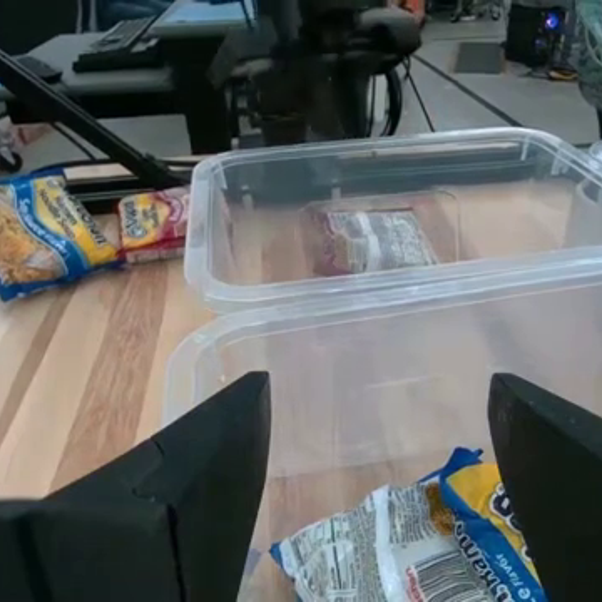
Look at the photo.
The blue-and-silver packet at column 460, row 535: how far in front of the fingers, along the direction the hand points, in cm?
8.5 cm from the fingertips.

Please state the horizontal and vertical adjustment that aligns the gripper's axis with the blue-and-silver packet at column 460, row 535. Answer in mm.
You'd move 46 mm right and 116 mm down.

